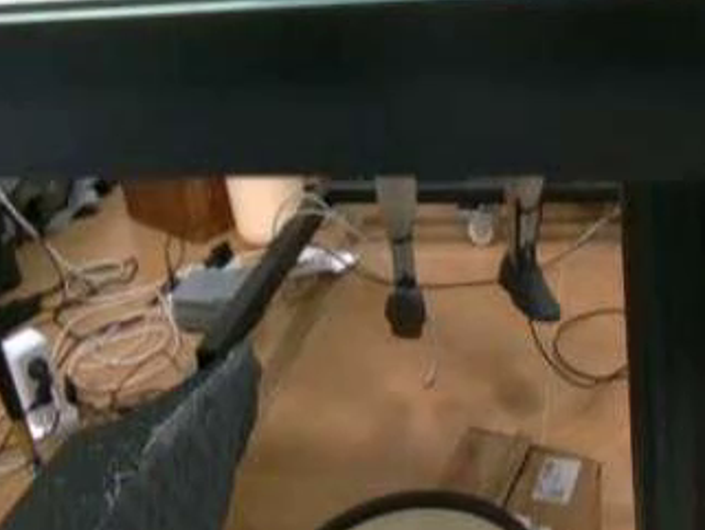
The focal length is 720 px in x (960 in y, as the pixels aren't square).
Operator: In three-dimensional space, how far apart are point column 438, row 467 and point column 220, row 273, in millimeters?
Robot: 881 mm
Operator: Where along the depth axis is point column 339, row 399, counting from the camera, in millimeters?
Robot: 1604 mm
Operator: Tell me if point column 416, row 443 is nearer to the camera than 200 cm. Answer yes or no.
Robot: yes
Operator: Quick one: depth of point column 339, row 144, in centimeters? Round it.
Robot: 23 cm
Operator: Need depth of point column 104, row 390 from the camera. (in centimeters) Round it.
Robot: 175 cm
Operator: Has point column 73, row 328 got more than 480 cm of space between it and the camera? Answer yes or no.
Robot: no
